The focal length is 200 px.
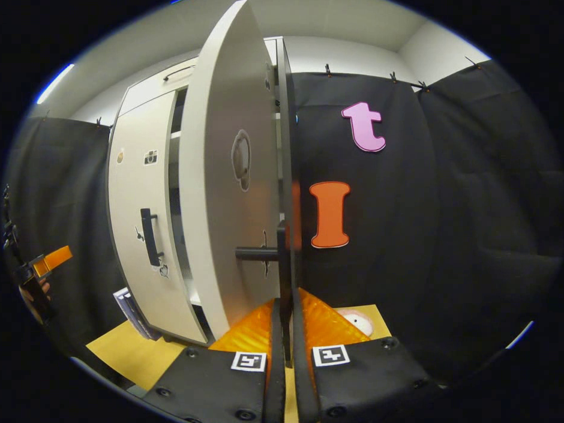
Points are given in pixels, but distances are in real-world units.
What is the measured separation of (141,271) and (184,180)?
20.72 inches

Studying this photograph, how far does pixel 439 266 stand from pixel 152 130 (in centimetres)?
129.0

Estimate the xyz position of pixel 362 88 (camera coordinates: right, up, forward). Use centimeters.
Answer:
(40.6, 70.9, 71.4)

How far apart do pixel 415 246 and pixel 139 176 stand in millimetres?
1075

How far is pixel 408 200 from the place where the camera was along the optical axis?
718 mm

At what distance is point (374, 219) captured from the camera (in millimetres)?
755

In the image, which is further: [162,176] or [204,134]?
[162,176]

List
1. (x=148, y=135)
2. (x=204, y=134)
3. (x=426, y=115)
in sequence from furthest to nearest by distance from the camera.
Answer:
(x=426, y=115) → (x=148, y=135) → (x=204, y=134)

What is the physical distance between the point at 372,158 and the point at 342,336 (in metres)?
0.822

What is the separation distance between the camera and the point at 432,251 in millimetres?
702

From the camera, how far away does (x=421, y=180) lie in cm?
69.8

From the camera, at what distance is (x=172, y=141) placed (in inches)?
15.16

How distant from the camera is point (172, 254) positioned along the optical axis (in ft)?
1.254

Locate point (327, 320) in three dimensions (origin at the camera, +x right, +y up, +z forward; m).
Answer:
(0.025, -0.069, 0.089)

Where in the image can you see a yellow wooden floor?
[136, 356]

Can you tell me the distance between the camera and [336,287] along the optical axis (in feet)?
2.689

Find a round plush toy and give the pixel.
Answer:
[355, 321]

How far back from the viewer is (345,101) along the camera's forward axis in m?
0.730

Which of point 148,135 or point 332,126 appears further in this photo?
point 332,126
